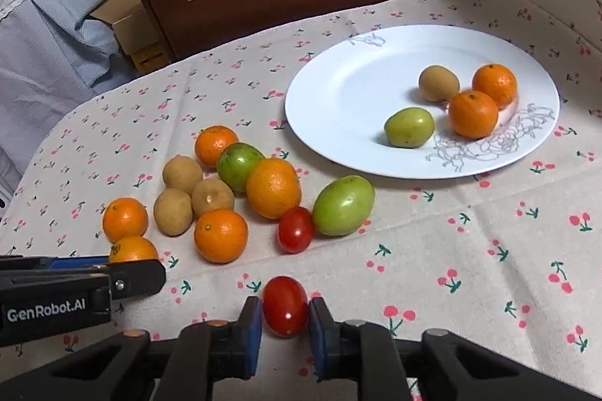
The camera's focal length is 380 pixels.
If the tan round fruit located at 172,207 and the green fruit located at 344,204 exchange spots in this image, where does the tan round fruit located at 172,207 sit relative to the green fruit located at 344,204, right or left?
Answer: Right
If a robot misplaced the tan round fruit located at 172,207 onto the green fruit located at 344,204's location, which direction in the image fixes it, right or left?
Answer: Left
To get the cherry-print cloth located at 559,260 out of the picture by the shortest sideways route, do I slide it right or left?
Answer: Right
